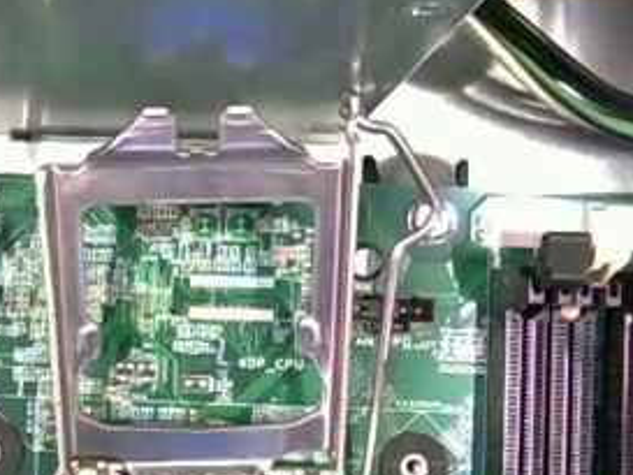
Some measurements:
Of the spot at pixel [226, 12] and the spot at pixel [151, 265], the one sitting further away is the spot at pixel [151, 265].
Of the spot at pixel [156, 15] and the spot at pixel [610, 378], the one sitting further away is the spot at pixel [610, 378].
From the lens, the spot at pixel [601, 353] is about 16.9 cm away.
The camera is separated from the spot at pixel [288, 369] by 16.3 cm.
The camera depth at the spot at pixel [587, 316] is 16.7 cm.
